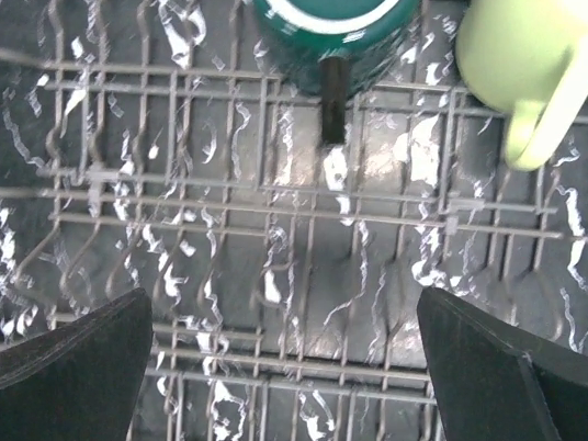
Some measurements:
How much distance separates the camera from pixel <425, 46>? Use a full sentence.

Along the camera's viewing axis, pixel <425, 46> is 29.8cm out.

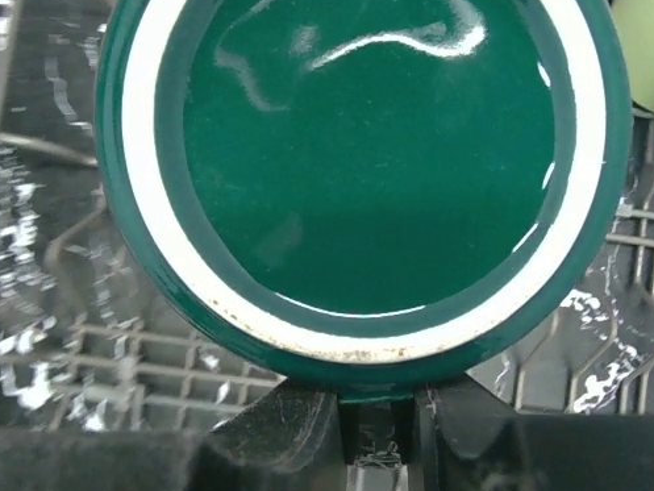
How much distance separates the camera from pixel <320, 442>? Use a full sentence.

Along the camera's viewing axis, pixel <320, 442> is 8.5cm out.

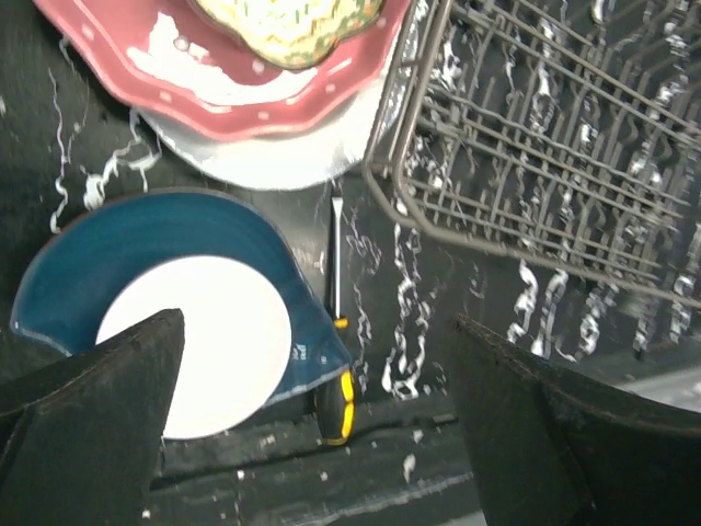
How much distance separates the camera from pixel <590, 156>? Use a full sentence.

Along the camera's viewing axis, pixel <590, 156> is 45.4cm out.

